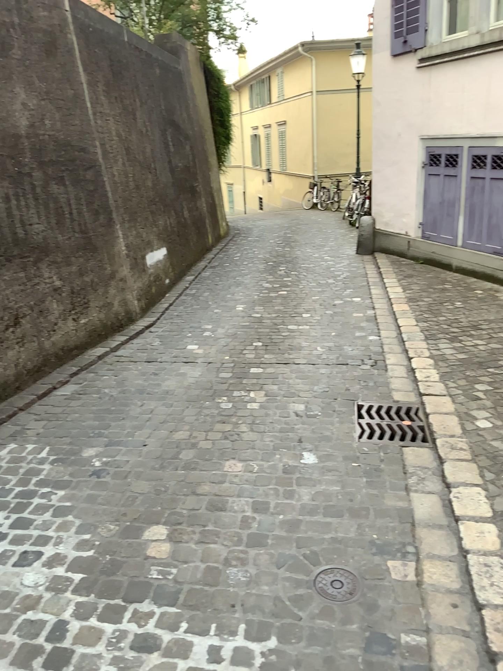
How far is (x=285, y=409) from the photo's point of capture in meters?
3.35

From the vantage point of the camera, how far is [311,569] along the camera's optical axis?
204cm

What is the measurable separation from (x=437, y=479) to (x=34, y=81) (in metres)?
3.76

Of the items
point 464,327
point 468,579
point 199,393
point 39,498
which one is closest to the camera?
point 468,579

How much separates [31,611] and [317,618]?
962 mm

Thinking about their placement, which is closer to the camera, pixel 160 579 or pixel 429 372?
pixel 160 579

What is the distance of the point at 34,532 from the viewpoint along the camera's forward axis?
2289 millimetres

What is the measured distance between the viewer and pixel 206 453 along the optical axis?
287cm

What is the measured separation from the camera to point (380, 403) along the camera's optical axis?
3352 millimetres

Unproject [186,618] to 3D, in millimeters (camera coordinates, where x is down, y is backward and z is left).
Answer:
(934, -1826, 218)

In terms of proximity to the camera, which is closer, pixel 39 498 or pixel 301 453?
pixel 39 498

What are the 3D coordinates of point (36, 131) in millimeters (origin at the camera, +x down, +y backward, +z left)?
(-1449, -3990, 1546)

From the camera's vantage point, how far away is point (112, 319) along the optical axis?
15.9 feet

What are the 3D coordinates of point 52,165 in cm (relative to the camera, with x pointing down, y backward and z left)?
(-125, -414, 149)

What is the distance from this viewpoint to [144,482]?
2.62 m

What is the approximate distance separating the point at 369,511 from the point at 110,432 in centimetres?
152

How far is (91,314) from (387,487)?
2938 mm

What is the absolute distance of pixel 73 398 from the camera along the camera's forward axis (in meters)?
3.61

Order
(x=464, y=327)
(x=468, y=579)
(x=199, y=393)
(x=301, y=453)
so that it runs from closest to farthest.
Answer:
(x=468, y=579)
(x=301, y=453)
(x=199, y=393)
(x=464, y=327)

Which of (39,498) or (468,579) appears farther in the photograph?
(39,498)

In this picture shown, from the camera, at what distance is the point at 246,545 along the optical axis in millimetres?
2172

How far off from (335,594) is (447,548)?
0.51m

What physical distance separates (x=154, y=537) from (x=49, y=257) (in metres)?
2.53
